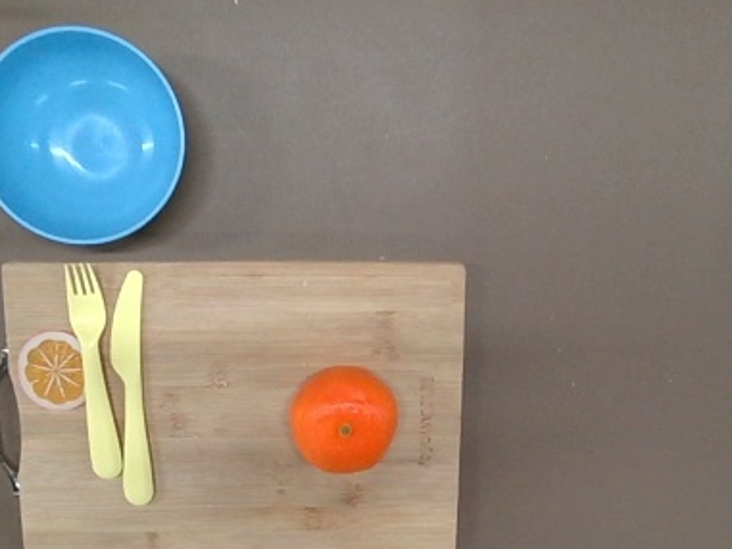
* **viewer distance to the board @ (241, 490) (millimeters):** 538
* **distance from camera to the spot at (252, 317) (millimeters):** 527
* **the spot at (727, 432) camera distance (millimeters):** 574
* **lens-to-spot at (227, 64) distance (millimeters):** 524
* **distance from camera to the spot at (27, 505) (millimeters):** 529
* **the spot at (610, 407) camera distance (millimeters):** 565
